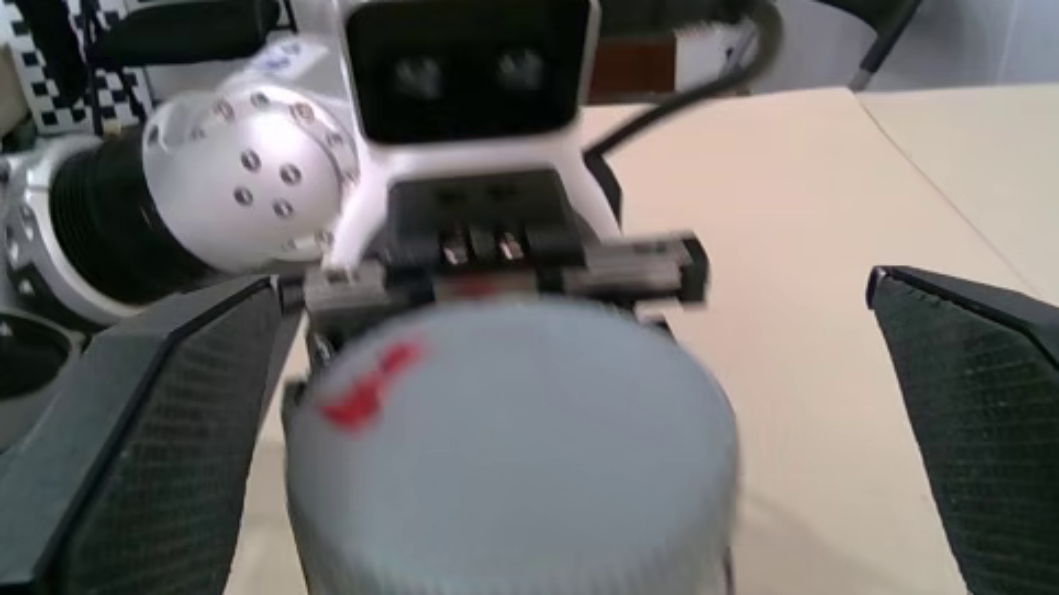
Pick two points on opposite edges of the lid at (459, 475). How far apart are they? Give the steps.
Physical span ≈ 4.5 cm
Opposite edges: (288, 475), (737, 475)
Span in pixels = 737 - 288 = 449 px
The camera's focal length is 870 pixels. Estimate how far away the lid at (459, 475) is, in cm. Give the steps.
Depth = focal length × physical span / span in pixels = 870 × 4.5 / 449 = 8.7 cm
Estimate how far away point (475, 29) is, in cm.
14.3
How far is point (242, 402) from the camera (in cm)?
8.6
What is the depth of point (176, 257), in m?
0.26
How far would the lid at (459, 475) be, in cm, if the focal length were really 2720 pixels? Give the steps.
Depth = focal length × physical span / span in pixels = 2720 × 4.5 / 449 = 27.3 cm
